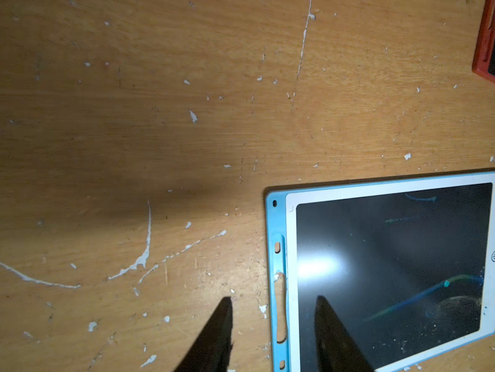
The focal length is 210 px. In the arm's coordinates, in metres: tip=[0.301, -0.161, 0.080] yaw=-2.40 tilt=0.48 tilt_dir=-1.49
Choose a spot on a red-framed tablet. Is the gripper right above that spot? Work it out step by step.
Red-framed tablet: pixel (492, 64)
Where the gripper would land: (240, 247)
Offset right in the image ≈ 0.252 m
Offset up in the image ≈ 0.154 m
Image right, in the arm's axes = (cos(yaw), sin(yaw)) = (cos(-2.40), sin(-2.40)) = (-0.737, -0.675)
Image up, in the arm's axes = (-sin(yaw), cos(yaw)) = (0.675, -0.737)
Move = offset right · image right + offset up · image up = 0.252 · (-0.737, -0.675) + 0.154 · (0.675, -0.737) = (-0.082, -0.284) m
Target = tip + move = (0.301, -0.161) + (-0.082, -0.284) = (0.219, -0.445) m
Distance to move = √((-0.082)² + (-0.284)²) = 0.296 m
Lined up (within 0.02 m)? 0.296 ≥ 0.02, so no
